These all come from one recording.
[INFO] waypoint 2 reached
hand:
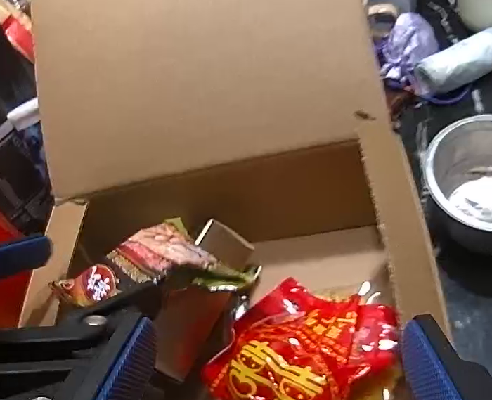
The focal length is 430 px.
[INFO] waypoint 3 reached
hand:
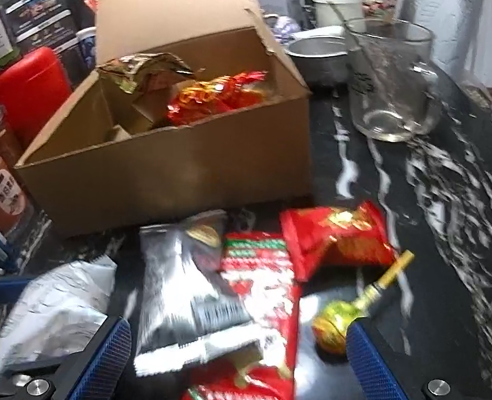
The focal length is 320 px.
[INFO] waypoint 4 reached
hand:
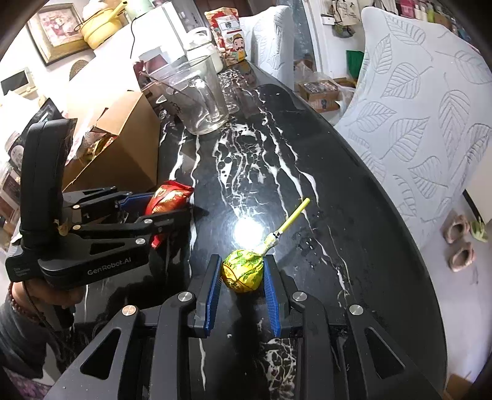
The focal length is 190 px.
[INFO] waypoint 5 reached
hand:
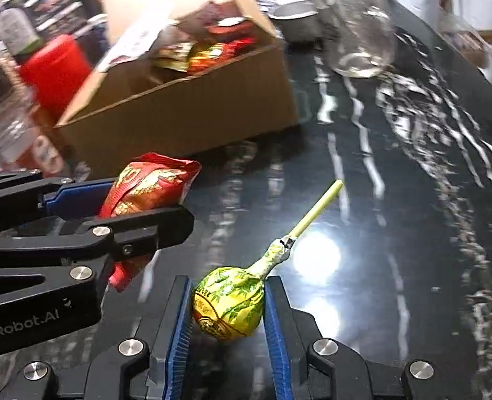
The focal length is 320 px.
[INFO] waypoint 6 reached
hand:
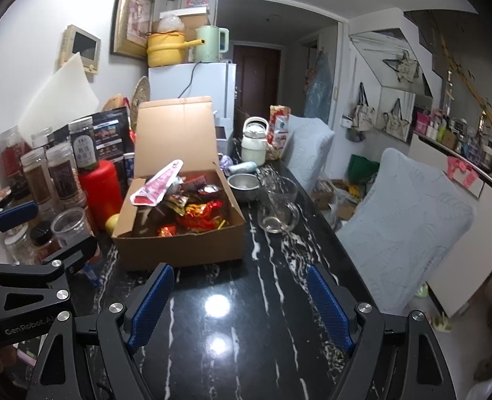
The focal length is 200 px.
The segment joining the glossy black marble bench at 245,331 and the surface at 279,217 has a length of 24.8 cm.
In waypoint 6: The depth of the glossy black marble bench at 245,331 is 26.1 cm.
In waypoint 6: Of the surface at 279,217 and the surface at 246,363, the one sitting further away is the surface at 279,217.
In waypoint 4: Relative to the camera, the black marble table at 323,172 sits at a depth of 17.0 cm.
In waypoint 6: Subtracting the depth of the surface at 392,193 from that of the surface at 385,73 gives 99.5 cm.
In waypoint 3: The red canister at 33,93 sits 31.8 cm from the camera.
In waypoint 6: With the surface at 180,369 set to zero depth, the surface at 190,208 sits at 23.1 cm.
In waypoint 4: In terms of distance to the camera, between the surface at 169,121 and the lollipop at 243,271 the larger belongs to the surface at 169,121.
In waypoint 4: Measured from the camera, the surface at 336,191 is 15.4 cm away.
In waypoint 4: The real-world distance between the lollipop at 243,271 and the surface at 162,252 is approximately 10.4 cm.
